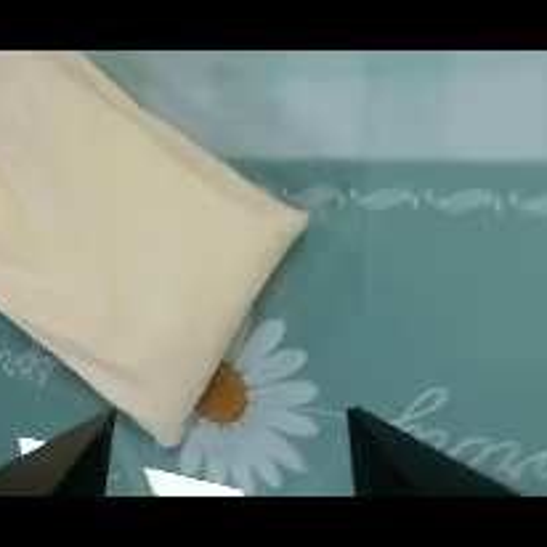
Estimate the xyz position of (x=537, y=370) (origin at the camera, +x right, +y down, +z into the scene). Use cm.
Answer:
(12.0, 4.4, 28.6)

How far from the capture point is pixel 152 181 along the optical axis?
1.137 ft

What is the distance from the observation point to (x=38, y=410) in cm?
43.4

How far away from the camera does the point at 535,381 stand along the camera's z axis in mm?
286

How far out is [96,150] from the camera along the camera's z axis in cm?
36.1

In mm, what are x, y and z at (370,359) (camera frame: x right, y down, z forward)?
(50, 45, 318)

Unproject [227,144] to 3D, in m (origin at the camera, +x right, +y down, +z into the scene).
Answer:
(-0.026, -0.071, 0.340)

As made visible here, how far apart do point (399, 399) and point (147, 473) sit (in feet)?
0.580

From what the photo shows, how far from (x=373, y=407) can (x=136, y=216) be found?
0.171m

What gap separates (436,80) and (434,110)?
13mm

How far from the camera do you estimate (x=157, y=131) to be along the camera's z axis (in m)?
0.343

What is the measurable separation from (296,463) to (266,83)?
208mm

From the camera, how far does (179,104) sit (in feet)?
1.141

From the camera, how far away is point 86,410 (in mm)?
414

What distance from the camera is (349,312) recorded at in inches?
12.61

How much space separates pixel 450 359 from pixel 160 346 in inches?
6.20

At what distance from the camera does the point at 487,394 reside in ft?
0.968

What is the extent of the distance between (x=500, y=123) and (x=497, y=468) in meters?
0.160
